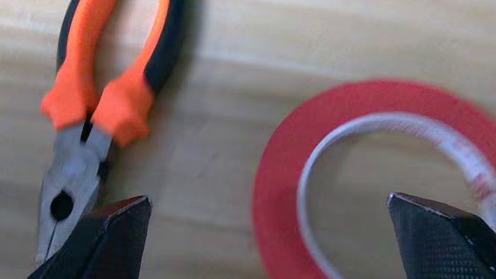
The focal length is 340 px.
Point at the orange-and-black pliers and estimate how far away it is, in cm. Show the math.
Position in the image: (88, 120)
Edges: (43, 101), (147, 128)
Size in the image = √((147 − 43)² + (128 − 101)²) = 107 px
Real size ≈ 4.4 cm
Distance from the camera = focal length × real size ÷ size in the image = 340 × 4.4 ÷ 107 = 14.0 cm
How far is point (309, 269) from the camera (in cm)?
13.2
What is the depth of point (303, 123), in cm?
14.6
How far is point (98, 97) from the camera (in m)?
0.15
